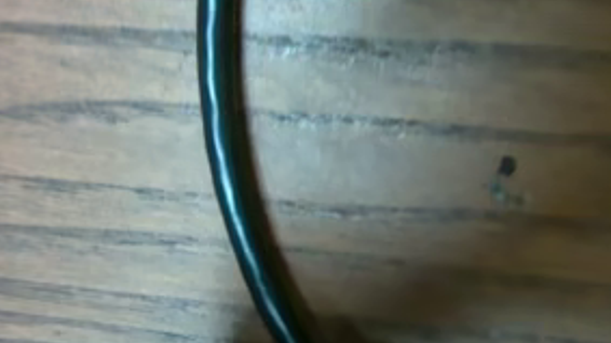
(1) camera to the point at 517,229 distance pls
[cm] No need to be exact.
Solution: 10
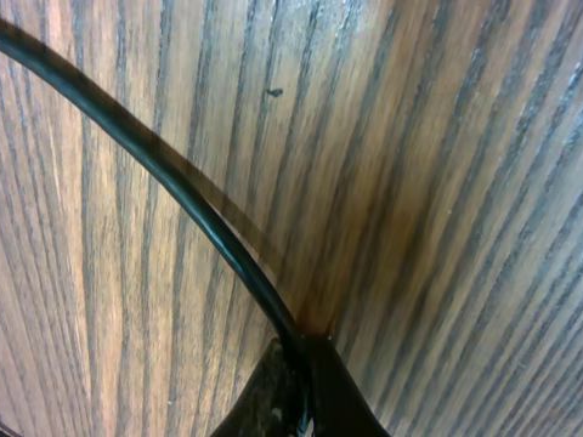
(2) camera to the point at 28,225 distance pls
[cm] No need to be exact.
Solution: 11
